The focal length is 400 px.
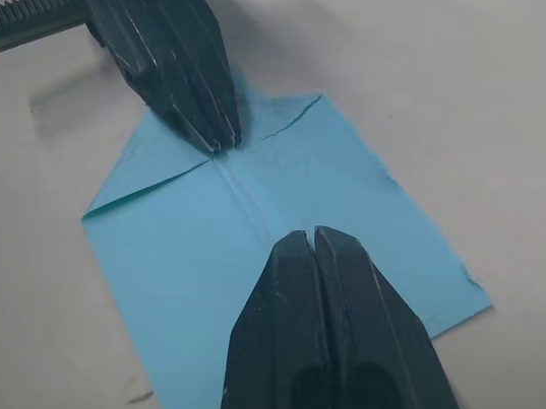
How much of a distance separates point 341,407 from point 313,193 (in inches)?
2.53

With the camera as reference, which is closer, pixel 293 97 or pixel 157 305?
pixel 157 305

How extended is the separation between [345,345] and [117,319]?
66 mm

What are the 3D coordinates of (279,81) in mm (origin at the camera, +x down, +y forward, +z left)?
(-46, 149, -2)

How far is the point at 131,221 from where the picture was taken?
0.382 feet

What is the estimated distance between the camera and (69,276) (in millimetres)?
112

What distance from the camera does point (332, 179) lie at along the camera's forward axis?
0.382 ft

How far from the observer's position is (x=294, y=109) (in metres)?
0.137

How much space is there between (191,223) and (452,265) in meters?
0.072

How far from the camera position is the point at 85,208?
124mm

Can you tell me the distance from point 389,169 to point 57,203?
105 mm

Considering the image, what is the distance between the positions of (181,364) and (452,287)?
68mm

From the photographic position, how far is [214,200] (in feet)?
0.388

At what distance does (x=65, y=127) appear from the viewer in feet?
0.475

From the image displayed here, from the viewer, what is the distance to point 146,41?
0.116 meters

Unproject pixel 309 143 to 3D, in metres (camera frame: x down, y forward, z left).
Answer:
(-0.019, 0.126, -0.012)

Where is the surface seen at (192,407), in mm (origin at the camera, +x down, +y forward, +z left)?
(44, 86, 17)

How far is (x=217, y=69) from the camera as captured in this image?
0.402ft
